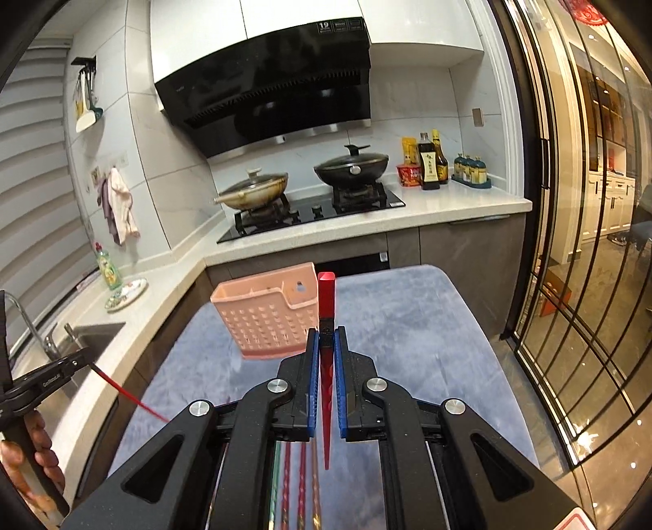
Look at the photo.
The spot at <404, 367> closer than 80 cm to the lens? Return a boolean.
true
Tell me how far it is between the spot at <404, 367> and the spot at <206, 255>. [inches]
roughly 31.1 in
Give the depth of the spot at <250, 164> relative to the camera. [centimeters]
roughly 125.5 cm
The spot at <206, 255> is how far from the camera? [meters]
roughly 0.870 m
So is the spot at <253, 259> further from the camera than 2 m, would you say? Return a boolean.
false
